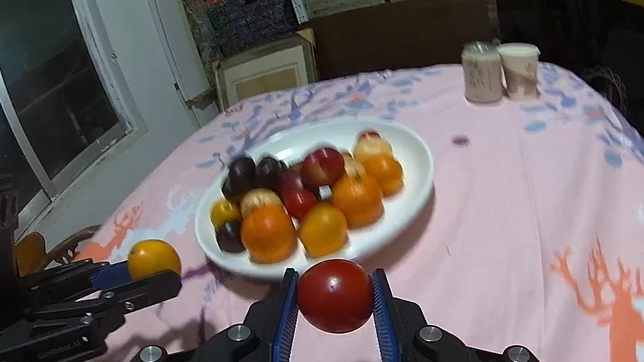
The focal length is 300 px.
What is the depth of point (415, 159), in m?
0.301
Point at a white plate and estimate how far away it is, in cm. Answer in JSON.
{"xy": [295, 142], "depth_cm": 40.4}
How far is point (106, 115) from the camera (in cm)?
114.1
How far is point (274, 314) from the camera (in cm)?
8.8
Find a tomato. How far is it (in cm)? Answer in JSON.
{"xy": [335, 299], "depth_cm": 10.2}
